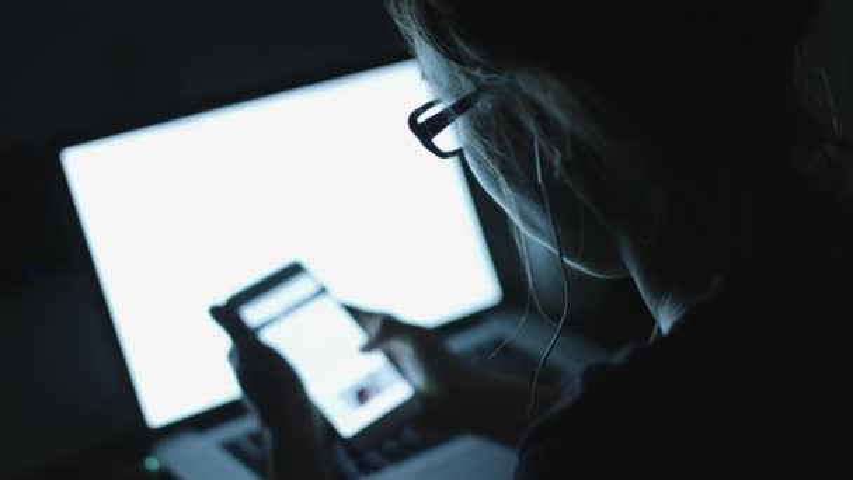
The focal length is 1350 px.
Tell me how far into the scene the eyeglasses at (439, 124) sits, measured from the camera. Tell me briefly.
Estimated at 850 millimeters.

